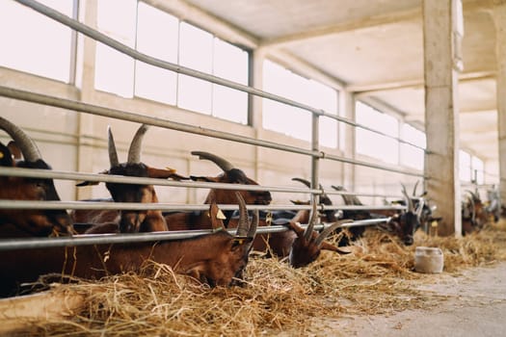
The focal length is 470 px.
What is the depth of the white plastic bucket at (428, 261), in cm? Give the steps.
Edge pixels: (413, 260), (444, 260)
Physical size ≈ 28.8 cm
Size in pixels = 444 − 413 = 31 px
Depth = focal length × physical size / size in pixels = 470 × 28.8 / 31 = 436.6 cm
